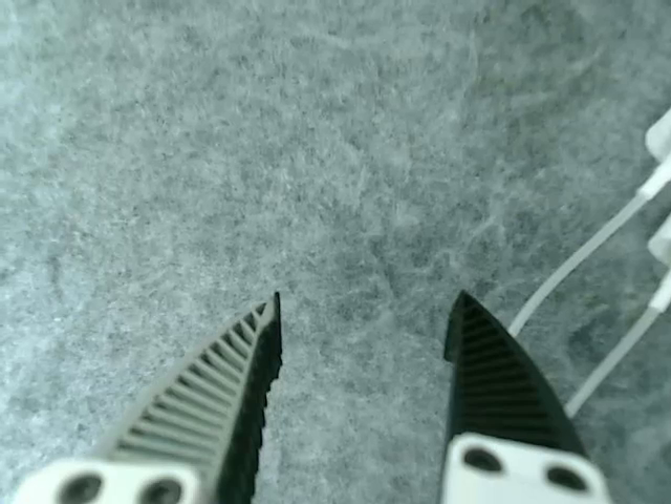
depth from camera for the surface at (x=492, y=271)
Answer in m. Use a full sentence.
The distance between the lens and the surface at (x=492, y=271) is 0.148 m.
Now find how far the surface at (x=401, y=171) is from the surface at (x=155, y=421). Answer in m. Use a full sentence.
The real-world distance between the surface at (x=155, y=421) and the surface at (x=401, y=171) is approximately 0.101 m.
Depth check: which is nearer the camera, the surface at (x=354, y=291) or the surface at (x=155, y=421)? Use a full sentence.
Of the surface at (x=155, y=421) and the surface at (x=354, y=291), the one nearer the lens is the surface at (x=155, y=421).
